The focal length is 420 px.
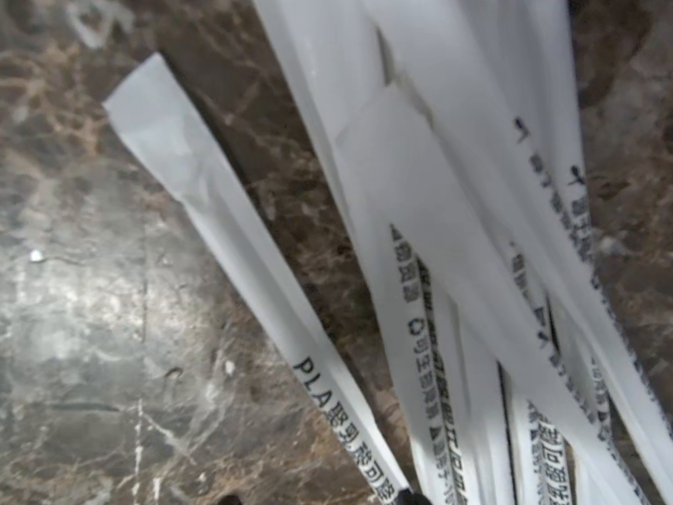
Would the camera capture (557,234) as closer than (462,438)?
Yes

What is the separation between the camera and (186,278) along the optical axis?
98 mm

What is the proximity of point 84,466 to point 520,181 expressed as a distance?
130mm

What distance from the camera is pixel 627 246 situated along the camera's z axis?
0.108m

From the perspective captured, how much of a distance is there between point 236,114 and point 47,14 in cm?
3.7

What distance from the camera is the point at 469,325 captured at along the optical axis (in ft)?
0.311

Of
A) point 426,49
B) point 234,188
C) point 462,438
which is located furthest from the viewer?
point 462,438

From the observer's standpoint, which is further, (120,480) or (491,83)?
(120,480)

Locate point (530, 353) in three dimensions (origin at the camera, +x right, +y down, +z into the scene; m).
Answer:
(0.042, 0.021, 0.094)

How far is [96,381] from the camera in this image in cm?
10.5

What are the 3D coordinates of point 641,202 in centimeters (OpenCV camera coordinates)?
(7.2, -1.1, 10.4)

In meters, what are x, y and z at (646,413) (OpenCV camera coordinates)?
(0.081, 0.040, 0.114)

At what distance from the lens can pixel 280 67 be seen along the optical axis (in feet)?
0.277

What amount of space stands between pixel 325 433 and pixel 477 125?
8.6 centimetres

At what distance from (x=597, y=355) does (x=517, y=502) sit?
0.173ft

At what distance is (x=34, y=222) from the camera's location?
0.089 m

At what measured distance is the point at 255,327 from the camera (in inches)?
4.12

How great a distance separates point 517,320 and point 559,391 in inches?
0.94

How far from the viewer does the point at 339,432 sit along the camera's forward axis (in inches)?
4.46

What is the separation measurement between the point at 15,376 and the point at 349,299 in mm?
86

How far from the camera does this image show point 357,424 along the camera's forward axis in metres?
0.114

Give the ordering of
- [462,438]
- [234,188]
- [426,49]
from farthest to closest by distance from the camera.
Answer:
[462,438]
[234,188]
[426,49]

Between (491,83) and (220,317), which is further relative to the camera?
(220,317)
